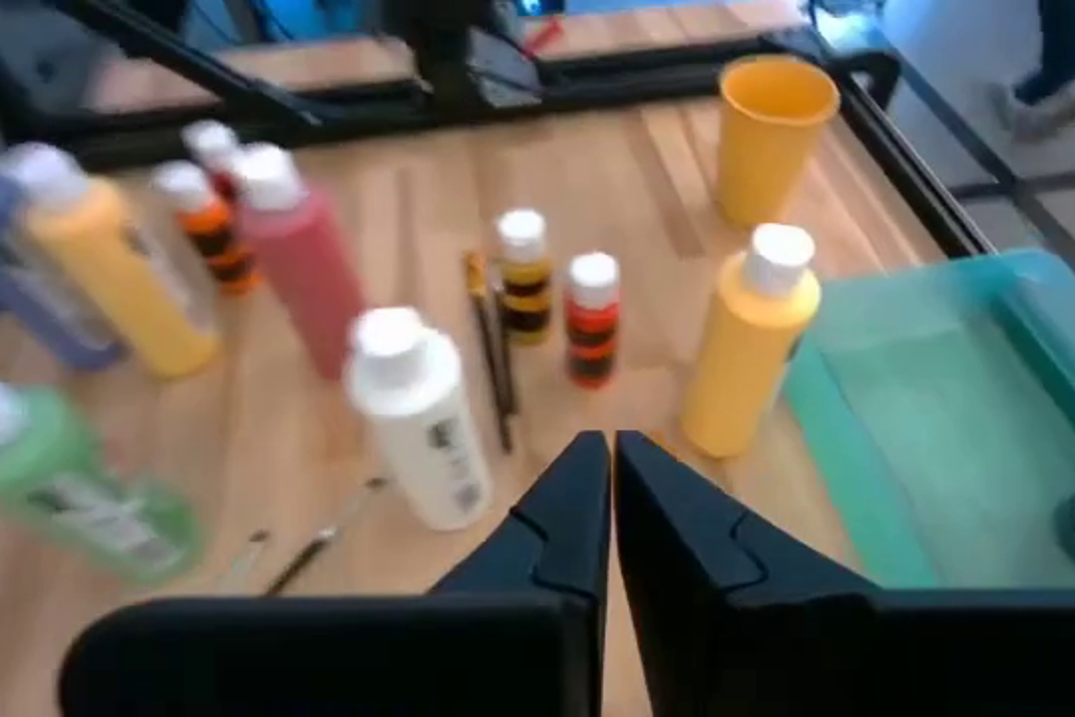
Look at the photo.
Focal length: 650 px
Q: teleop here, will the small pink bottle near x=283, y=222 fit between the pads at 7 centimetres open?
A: yes
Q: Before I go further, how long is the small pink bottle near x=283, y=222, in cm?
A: 11.8
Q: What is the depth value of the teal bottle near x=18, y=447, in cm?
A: 25.8
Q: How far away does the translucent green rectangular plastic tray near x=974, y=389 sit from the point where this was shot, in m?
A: 0.425
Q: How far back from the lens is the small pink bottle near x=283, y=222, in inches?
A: 13.2
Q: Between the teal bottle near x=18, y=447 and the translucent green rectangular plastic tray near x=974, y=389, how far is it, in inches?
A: 20.6
